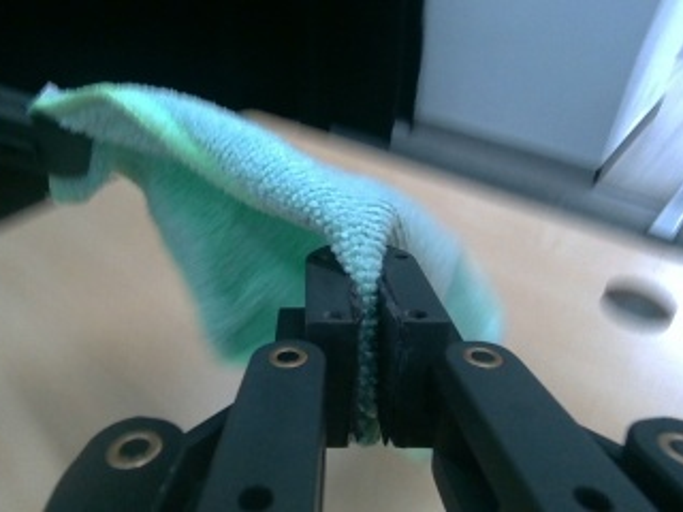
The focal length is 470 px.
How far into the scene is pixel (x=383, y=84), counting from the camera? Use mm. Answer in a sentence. The camera is 1455 millimetres from pixel (x=383, y=84).
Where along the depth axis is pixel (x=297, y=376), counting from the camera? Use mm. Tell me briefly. 66 millimetres.
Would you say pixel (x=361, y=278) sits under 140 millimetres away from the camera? Yes
